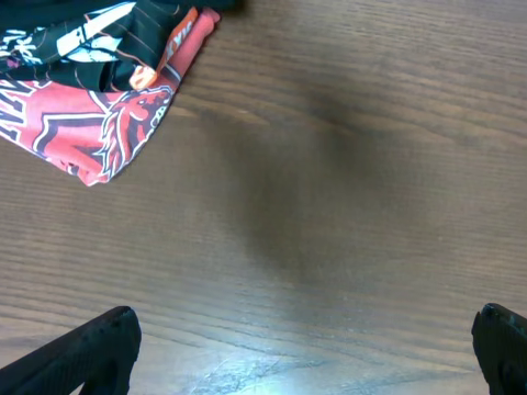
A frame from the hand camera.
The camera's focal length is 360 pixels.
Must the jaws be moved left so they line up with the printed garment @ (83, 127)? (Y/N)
Y
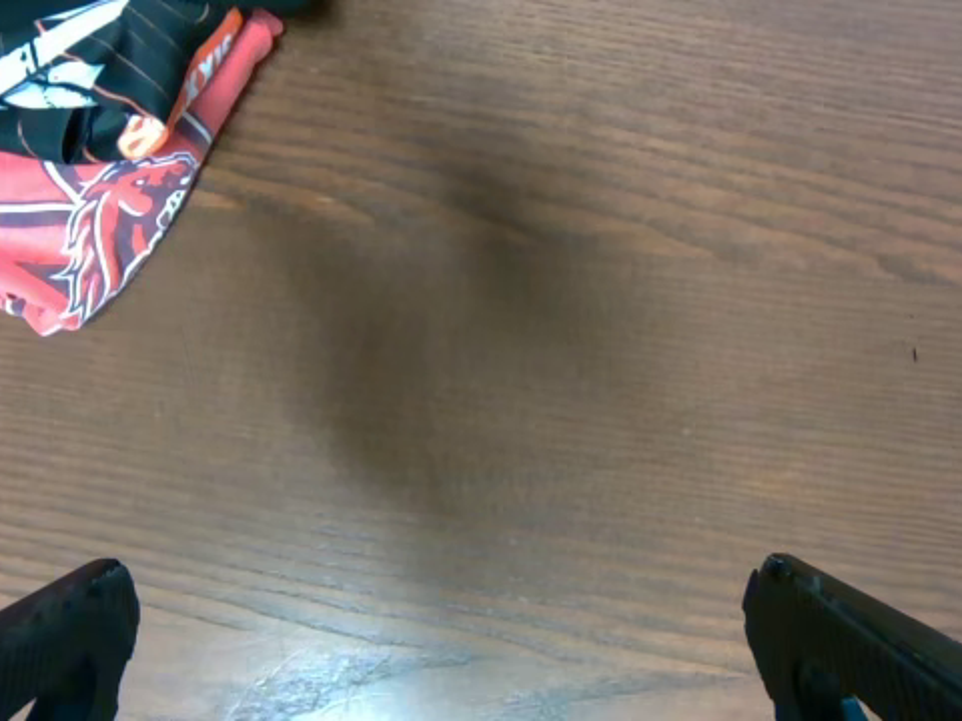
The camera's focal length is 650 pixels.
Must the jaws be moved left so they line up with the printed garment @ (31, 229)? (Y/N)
Y
